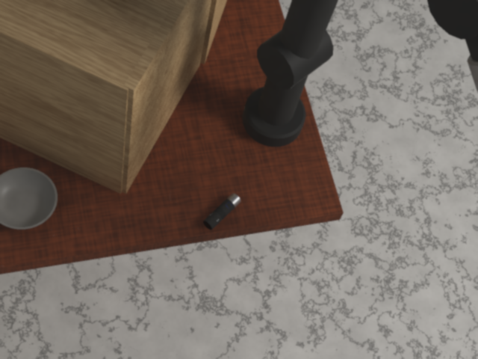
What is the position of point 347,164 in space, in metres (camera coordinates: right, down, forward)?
(0.282, -0.038, 2.437)

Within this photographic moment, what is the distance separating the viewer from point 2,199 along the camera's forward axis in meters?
1.367

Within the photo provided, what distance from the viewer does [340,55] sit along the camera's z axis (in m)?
2.593

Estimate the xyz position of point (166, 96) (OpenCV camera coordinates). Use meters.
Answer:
(-0.106, -0.121, 1.368)

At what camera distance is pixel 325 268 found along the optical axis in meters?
2.294

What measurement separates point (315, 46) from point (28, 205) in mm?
475

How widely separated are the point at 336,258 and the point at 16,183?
110.8 centimetres

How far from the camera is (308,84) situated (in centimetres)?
253.4

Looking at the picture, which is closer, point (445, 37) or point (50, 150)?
point (50, 150)

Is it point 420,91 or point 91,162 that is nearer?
point 91,162

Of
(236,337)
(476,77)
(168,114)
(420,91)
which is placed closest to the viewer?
(476,77)

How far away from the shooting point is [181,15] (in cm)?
122.6

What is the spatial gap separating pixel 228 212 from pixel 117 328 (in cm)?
84.9

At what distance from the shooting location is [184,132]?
1.466 metres

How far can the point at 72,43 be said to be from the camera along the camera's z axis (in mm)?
1171

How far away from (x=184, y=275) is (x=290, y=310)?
26.3 cm

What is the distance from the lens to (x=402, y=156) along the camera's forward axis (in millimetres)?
2472
